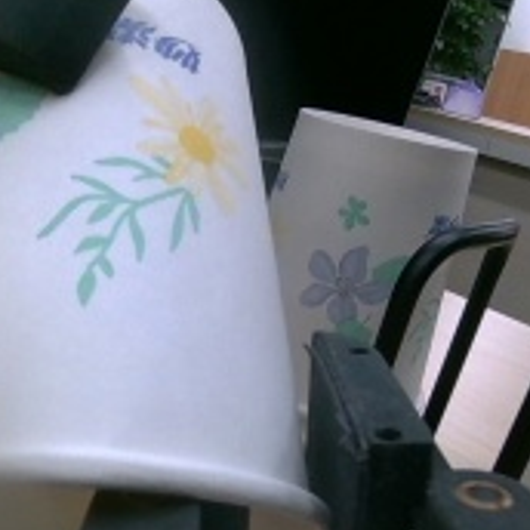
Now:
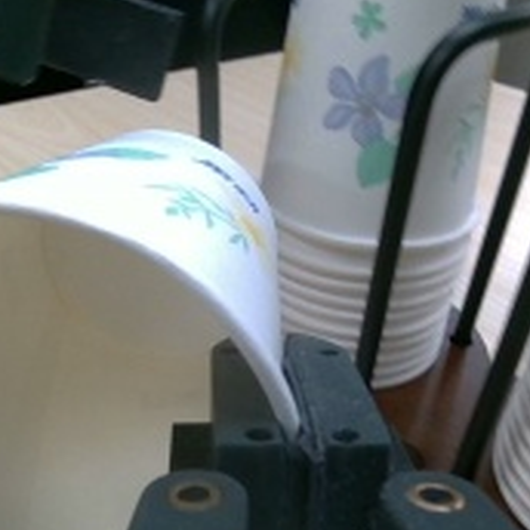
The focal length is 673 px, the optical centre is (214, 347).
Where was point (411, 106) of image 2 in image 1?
[396, 294]
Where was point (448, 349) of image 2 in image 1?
hidden
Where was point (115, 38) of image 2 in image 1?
hidden
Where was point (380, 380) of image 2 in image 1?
out of view
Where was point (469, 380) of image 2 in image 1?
out of view
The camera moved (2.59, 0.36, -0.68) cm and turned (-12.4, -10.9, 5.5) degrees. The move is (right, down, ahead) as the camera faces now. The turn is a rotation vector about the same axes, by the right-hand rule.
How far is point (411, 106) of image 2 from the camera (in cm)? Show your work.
Same point in image 1: (396, 294)
Lens distortion: small
With the camera's turn undone = (396, 294) rotated by (12.4, 10.9, -5.5) degrees = (541, 106)
Shift in x = 541 - 411 = 130 px
Pixels from centre = 541 - 214 = 327 px
Depth = (focal length * move right - pixels from centre * move ahead) / shift = (673 * 2.59 - 327 * (-0.68)) / 130 = (1743.07 - (-222.36)) / 130 = 1965.43 / 130 = 15.1 cm
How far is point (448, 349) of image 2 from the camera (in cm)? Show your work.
Same point in image 1: hidden, so can't triangulate
Estimated depth ≈ 24.3 cm
